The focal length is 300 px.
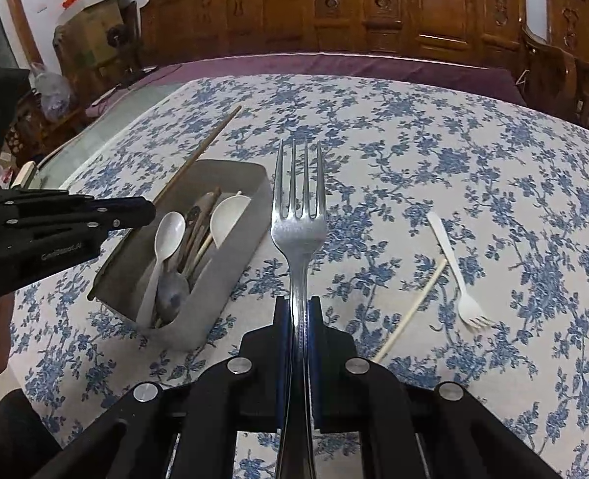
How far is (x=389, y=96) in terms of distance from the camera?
51.7 cm

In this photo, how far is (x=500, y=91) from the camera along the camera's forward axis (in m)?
0.739

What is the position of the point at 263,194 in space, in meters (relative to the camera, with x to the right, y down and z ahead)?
(-0.033, -0.047, 0.310)

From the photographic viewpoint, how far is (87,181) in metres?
0.492

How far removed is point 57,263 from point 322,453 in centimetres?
21.4

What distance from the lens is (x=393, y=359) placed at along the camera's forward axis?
22.4cm

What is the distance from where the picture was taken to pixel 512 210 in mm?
296

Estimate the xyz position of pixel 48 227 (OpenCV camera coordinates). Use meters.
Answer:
(-0.131, -0.006, 0.122)

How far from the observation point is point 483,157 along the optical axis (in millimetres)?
366

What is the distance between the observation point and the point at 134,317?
28.3 centimetres

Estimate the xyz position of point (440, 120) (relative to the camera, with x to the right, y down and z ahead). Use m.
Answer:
(0.248, -0.202, 0.442)

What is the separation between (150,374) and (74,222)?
0.170 m

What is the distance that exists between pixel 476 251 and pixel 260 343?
27.0cm

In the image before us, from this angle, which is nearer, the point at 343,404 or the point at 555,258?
the point at 343,404

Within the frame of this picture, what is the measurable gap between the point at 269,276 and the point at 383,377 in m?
0.227

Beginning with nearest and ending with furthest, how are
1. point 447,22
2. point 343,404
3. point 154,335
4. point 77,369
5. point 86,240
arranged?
point 343,404
point 86,240
point 154,335
point 77,369
point 447,22

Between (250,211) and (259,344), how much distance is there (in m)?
0.212

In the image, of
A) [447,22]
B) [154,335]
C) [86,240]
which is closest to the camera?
[86,240]

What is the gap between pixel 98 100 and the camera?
130.4 centimetres

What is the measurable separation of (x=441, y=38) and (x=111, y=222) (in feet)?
4.152

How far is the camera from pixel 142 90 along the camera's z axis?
85.2cm

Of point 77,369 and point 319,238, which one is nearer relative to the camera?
point 319,238

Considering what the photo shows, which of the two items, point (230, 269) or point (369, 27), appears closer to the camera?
point (230, 269)
